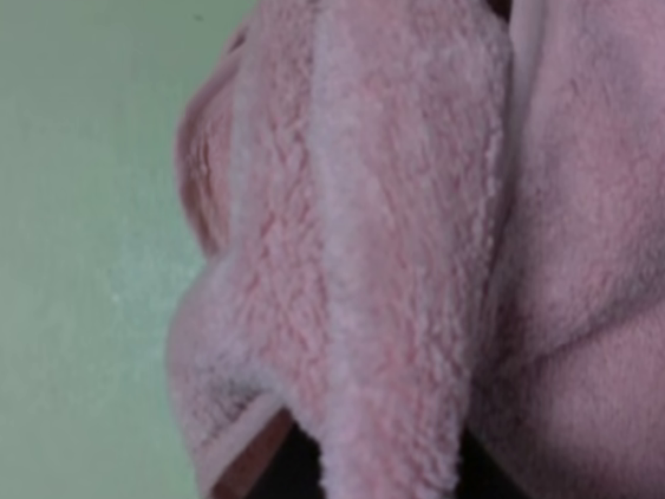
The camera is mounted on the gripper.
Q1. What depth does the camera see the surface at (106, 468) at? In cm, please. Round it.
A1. 21 cm

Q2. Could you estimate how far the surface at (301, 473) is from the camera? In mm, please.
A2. 90 mm

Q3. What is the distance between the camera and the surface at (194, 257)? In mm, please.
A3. 212 mm

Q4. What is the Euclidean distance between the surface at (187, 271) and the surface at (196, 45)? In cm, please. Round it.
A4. 7 cm

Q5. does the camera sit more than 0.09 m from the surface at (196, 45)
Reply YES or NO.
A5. YES

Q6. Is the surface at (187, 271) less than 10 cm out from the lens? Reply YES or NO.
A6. NO

